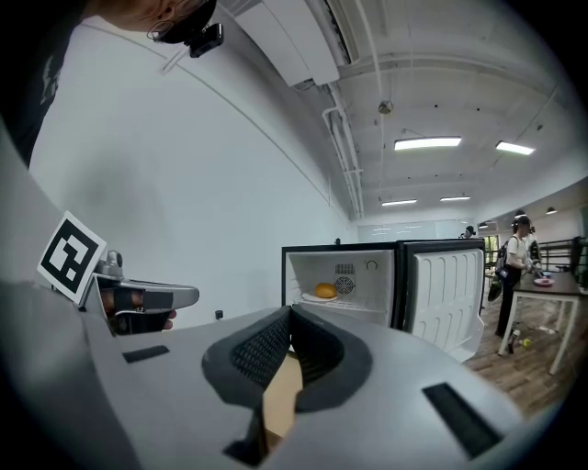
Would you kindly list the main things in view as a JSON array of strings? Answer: ["gripper", "open mini fridge", "yellow-orange item", "black-and-white square marker", "table", "people", "ceiling lights", "white wall"]
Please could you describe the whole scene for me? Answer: A gripper with dark fingers faces a small open fridge that has a yellow-orange item inside. The room has white walls, a white ceiling with exposed pipes and bright lights, and a wood-look floor. On the right, people stand near a table, and part of another person is visible at the upper left.
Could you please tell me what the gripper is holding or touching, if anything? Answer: The gripper doesn't appear to be clearly holding any object, though a tan surface is visible between its dark fingers.
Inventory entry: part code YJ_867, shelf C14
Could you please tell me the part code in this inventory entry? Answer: YJ_867
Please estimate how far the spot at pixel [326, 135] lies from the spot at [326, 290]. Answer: 8.7 feet
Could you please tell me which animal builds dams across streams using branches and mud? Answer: The beaver
